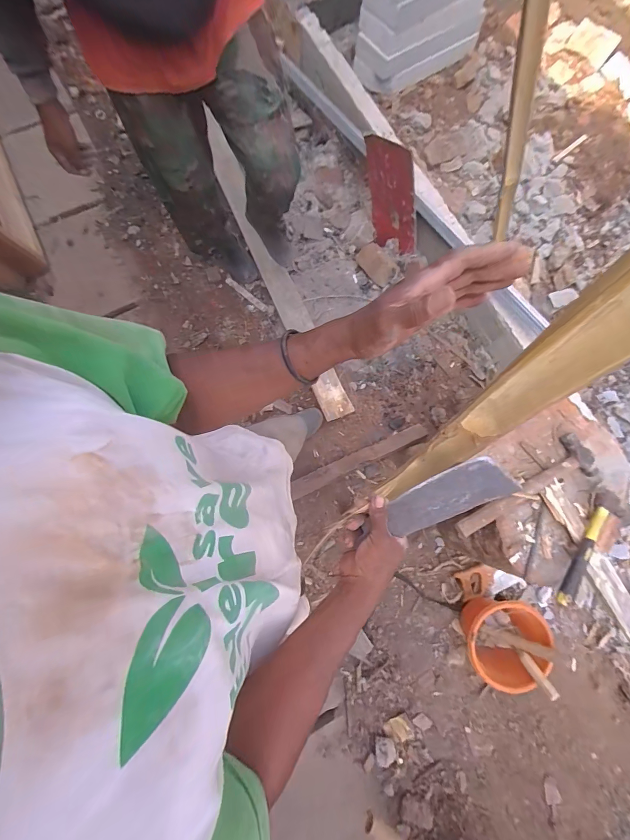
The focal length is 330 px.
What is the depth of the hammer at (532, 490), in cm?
72.5
